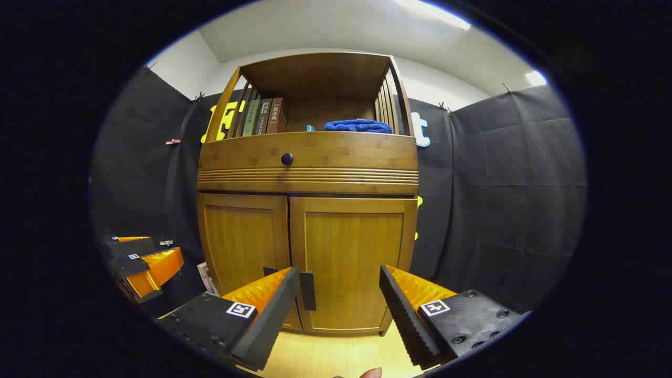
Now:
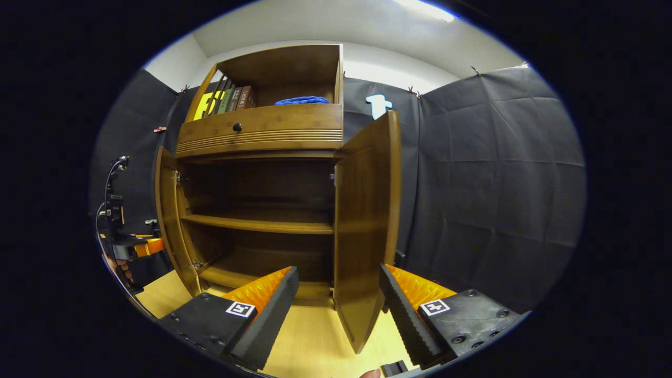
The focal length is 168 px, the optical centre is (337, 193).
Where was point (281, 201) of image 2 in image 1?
hidden
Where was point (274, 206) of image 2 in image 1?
hidden
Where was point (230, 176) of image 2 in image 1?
hidden
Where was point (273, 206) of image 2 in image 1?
hidden
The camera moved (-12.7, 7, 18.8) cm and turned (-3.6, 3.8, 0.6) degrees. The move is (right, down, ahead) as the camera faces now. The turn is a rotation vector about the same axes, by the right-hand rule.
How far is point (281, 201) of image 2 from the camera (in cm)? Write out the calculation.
Same point in image 1: hidden, so can't triangulate
Depth ≈ 76.4 cm
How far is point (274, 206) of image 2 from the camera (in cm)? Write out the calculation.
Same point in image 1: hidden, so can't triangulate
Depth ≈ 75.8 cm
